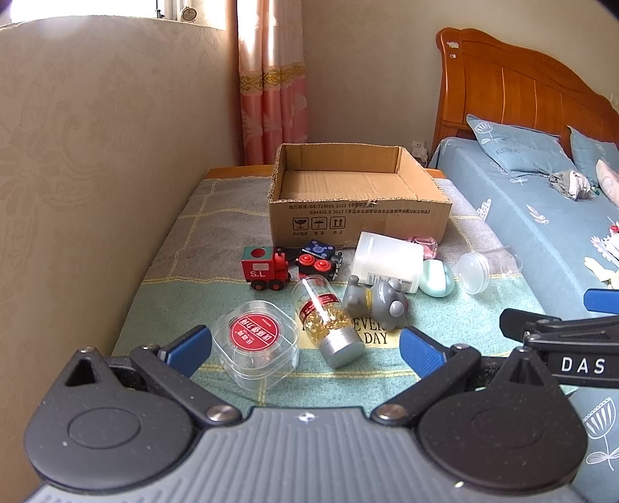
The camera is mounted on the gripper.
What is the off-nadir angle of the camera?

approximately 49°

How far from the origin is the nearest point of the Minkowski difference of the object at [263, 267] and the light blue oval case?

approximately 15.9 cm

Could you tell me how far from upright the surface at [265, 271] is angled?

approximately 3°

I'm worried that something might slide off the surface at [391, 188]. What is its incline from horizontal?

approximately 2°

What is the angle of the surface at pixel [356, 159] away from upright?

approximately 4°

